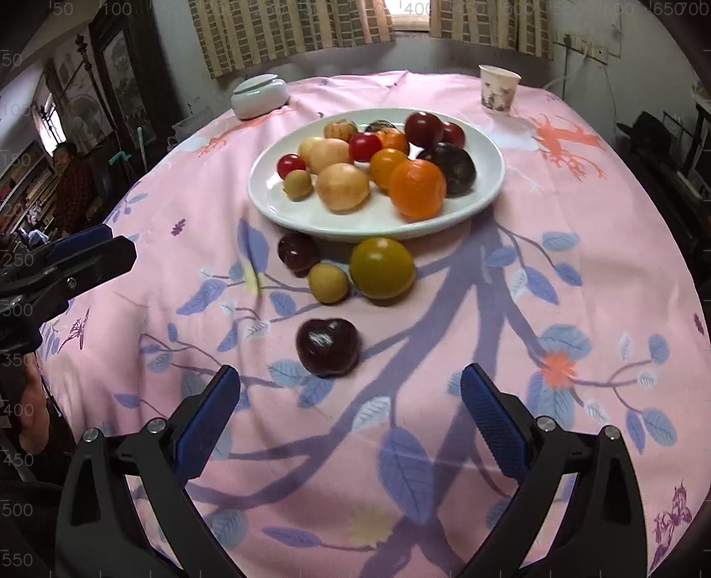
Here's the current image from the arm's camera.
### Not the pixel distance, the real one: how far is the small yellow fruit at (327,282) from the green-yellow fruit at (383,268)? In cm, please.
approx. 3.6 centimeters

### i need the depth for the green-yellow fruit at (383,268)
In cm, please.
approx. 15.9 centimeters

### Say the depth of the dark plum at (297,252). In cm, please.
approx. 19.1 centimeters

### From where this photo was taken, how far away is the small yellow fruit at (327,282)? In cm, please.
approx. 17.2 centimeters

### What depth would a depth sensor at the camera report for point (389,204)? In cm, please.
approx. 22.5 centimeters

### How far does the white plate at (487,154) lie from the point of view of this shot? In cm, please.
approx. 22.8 centimeters

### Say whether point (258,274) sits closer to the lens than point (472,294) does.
no

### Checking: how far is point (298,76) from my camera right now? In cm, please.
approx. 97.6 centimeters

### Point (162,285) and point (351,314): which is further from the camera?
point (162,285)

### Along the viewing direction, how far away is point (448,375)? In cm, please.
approx. 14.4 centimeters

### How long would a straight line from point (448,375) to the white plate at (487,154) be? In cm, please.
approx. 22.1 centimeters

